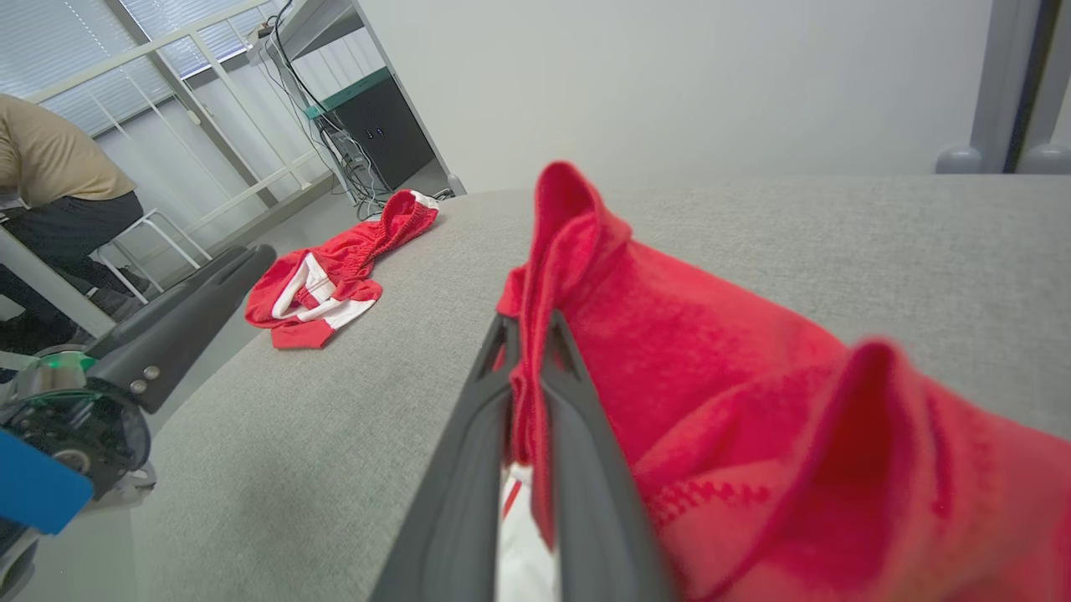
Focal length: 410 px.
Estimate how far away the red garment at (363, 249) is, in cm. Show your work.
Real size ≈ 21.5 cm
Opposite edges: (269, 328), (427, 197)
Apparent size = √((427 - 269)² + (328 - 197)²) = 205 px
Depth = focal length · real size / apparent size = 410 · 21.5 / 205 = 43.0 cm
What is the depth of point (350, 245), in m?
0.478
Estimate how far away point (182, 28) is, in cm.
224.6
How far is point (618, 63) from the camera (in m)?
0.594
